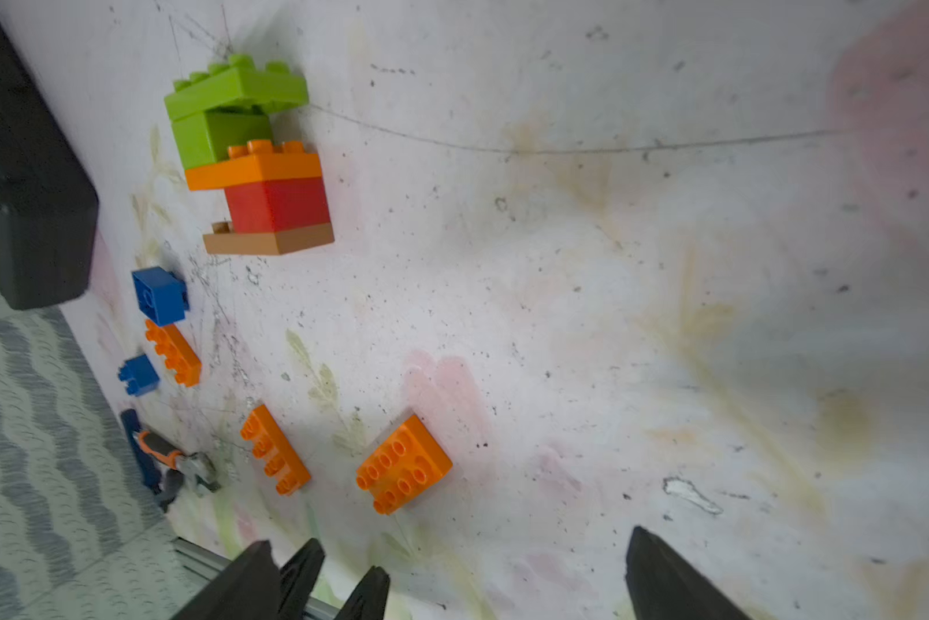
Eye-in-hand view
The gripper's remaining advance to be level with the small blue brick seen at (160, 291) is 20.9 cm.
In the pointing direction, the distance still to close between the jaws and the orange brick seen at (407, 465) is 9.1 cm.
Laterally, the orange brick seen at (407, 465) lies away from the gripper tips by 2.4 cm to the left.
